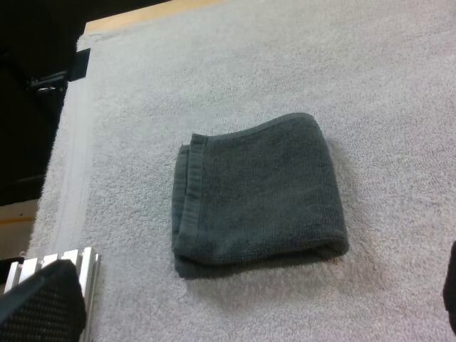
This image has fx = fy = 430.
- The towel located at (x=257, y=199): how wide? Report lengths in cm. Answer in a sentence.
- To fit around the towel located at (x=257, y=199), the fingers should spread 13.9 cm.
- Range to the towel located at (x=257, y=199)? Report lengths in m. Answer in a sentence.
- The towel located at (x=257, y=199) sits 0.366 m from the camera.
